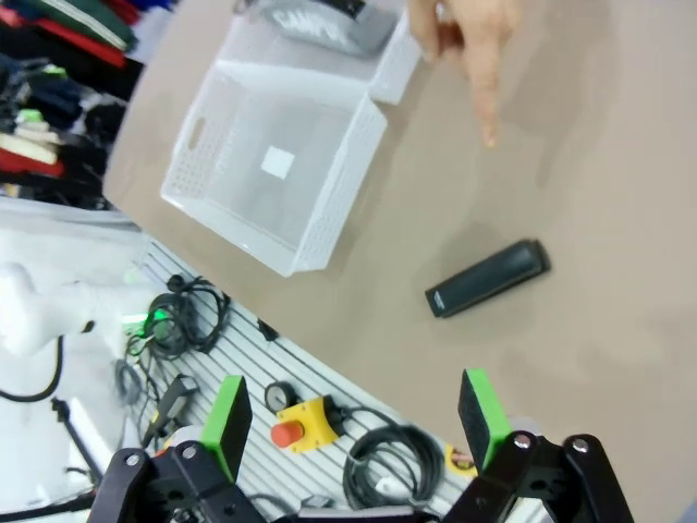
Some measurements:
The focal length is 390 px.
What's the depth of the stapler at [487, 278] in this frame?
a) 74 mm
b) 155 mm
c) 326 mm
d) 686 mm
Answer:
c
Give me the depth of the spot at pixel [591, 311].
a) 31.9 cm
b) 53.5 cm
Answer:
a
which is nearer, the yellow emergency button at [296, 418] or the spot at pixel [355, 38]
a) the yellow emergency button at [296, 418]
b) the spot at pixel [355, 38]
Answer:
b
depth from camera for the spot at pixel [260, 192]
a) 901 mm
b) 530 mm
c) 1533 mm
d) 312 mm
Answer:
b
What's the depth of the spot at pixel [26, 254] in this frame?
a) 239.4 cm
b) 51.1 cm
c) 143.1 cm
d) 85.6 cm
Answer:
c
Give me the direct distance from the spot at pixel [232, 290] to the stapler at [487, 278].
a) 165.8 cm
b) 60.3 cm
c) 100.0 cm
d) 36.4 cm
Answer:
d
